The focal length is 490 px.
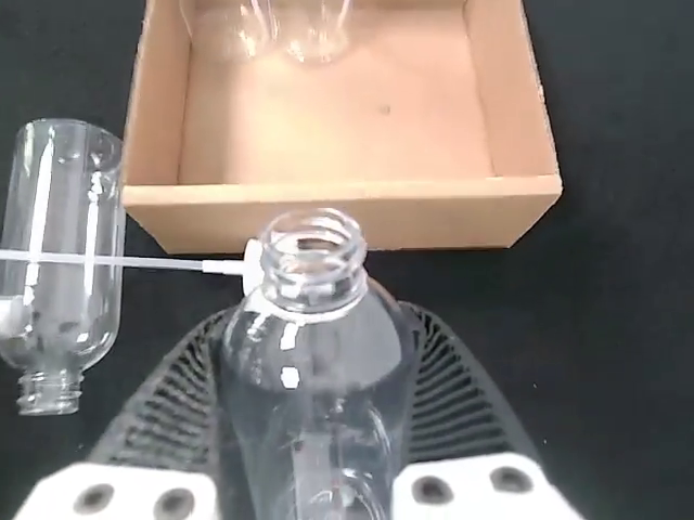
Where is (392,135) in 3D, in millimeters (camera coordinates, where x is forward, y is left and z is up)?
(241, -25, 59)

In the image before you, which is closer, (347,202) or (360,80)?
(347,202)

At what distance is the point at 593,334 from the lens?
21.4 centimetres

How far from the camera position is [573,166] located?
0.237 metres

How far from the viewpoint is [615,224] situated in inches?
8.98

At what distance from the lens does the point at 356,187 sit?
0.576 ft

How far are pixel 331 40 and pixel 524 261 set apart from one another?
0.150 meters

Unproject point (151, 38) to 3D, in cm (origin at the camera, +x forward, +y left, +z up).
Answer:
(20.1, 7.7, 8.8)

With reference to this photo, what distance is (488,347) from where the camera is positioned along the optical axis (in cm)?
21.2

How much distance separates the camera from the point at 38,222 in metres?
0.186

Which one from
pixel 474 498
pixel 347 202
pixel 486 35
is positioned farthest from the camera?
pixel 486 35

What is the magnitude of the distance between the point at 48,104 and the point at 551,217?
249 millimetres

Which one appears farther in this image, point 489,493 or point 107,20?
point 107,20

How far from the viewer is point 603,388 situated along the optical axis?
0.207 m

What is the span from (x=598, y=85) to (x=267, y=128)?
168 millimetres

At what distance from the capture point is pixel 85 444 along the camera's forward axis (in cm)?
19.1

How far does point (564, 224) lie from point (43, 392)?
0.222 metres

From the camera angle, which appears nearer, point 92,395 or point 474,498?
point 474,498

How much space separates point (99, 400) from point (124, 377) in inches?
0.49

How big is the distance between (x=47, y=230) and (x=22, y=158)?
36mm

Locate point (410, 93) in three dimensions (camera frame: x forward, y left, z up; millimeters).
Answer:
(250, -35, 82)

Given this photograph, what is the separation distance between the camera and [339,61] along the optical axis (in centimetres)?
25.6

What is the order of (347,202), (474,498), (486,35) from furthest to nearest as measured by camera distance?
(486,35)
(347,202)
(474,498)
